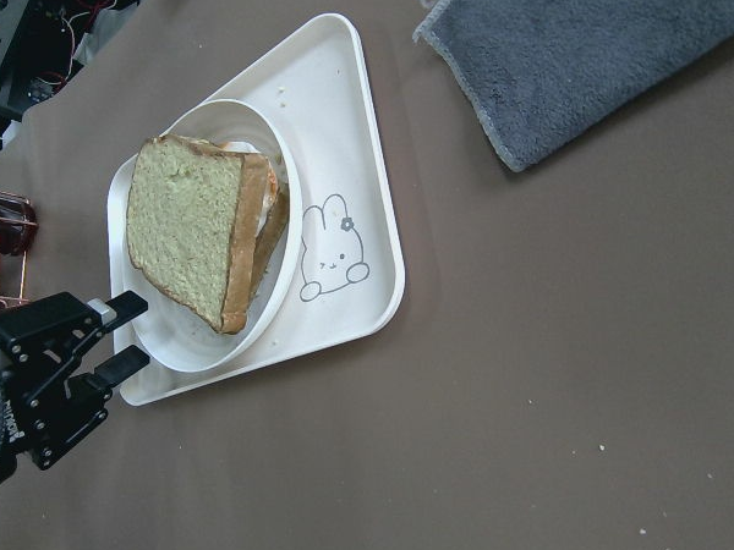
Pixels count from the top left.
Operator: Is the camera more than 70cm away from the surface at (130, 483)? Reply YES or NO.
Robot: NO
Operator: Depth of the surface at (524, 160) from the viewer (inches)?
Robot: About 11.1in
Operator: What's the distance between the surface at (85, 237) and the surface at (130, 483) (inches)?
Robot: About 10.0in
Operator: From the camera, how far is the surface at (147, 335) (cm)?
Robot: About 47.6cm
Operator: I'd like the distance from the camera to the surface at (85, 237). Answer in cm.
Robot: About 58.6cm
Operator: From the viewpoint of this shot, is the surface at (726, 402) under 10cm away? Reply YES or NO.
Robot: NO
